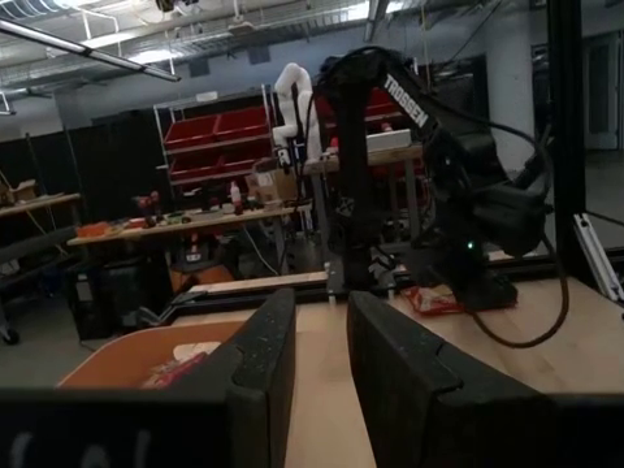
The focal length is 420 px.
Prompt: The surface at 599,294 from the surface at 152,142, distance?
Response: 425.4 cm

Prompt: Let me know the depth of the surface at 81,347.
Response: 270.5 cm

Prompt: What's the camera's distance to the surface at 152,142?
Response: 423.4 cm

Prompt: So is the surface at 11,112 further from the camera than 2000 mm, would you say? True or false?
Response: True

